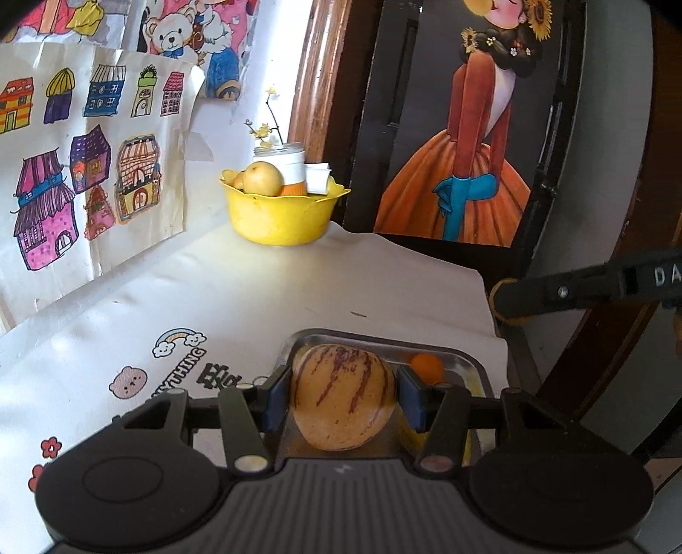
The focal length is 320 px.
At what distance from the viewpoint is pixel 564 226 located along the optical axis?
44.57 inches

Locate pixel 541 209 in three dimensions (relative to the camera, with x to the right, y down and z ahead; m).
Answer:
(0.771, -0.336, 1.028)

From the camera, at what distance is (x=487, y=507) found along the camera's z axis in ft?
0.138

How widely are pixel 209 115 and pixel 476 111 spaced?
735 mm

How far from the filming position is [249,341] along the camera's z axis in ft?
0.985

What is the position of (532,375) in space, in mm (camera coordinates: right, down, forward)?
(795, 336, 1129)

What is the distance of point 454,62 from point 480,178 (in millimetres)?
374

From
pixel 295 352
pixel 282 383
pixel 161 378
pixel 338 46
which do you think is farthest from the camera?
pixel 338 46

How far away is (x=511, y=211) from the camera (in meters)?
0.979

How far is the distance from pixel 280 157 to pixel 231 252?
0.158 m

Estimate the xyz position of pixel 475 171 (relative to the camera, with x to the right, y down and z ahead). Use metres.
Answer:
(0.403, -0.380, 0.854)

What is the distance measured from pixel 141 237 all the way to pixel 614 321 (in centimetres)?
103.5

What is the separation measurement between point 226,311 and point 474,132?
84.4 cm

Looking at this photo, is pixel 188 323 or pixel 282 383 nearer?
pixel 282 383

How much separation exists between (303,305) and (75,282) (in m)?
0.269

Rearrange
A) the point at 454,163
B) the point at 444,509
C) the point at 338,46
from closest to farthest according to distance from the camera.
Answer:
1. the point at 444,509
2. the point at 338,46
3. the point at 454,163

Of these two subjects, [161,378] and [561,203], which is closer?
[161,378]

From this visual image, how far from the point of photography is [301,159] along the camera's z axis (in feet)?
1.462

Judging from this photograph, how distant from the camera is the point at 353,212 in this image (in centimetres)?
83.0

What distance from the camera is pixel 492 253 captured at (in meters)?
1.062

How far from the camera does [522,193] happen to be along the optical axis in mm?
951

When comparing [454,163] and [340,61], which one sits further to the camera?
[454,163]

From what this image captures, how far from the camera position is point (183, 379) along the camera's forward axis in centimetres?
23.9
